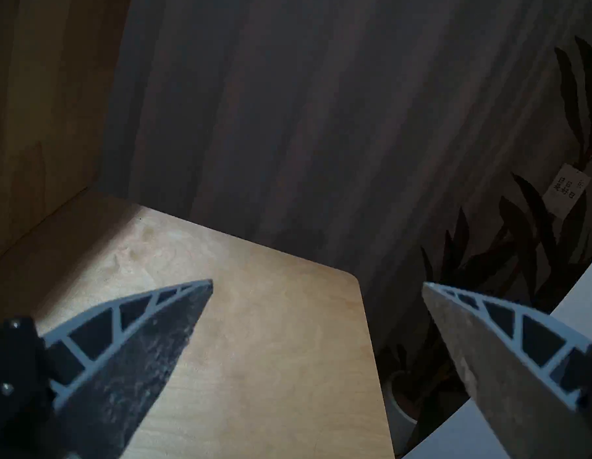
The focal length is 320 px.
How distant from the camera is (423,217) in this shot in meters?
1.036

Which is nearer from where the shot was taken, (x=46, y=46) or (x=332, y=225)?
(x=46, y=46)

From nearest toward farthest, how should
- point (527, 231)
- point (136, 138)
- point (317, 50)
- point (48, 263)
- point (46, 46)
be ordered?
1. point (46, 46)
2. point (48, 263)
3. point (527, 231)
4. point (317, 50)
5. point (136, 138)

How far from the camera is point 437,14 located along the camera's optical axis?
74.0 centimetres

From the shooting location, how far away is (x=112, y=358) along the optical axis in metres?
0.067

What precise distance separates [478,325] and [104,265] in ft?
1.272

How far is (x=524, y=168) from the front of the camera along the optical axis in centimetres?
92.9

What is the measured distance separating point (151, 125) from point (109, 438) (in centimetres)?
104.4

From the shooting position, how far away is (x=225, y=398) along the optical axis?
0.958 ft

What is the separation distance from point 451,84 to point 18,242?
1.003 metres

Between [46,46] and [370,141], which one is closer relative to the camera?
[46,46]

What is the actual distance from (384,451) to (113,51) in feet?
1.832

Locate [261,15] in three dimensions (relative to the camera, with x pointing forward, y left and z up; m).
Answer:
(0.783, 0.100, 0.571)

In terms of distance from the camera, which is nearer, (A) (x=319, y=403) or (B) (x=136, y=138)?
(A) (x=319, y=403)

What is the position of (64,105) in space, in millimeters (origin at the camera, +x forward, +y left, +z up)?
(328, 266, 135)

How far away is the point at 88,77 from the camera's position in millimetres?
352

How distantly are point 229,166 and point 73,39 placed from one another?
2.340ft

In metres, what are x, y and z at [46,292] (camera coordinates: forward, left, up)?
(0.301, 0.250, -0.066)

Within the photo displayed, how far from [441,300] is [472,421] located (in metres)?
0.516

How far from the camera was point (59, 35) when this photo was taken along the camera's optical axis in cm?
26.6

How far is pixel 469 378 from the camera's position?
0.274 feet

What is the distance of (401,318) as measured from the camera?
1260mm

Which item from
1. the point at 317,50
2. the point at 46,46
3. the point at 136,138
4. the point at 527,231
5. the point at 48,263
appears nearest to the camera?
the point at 46,46
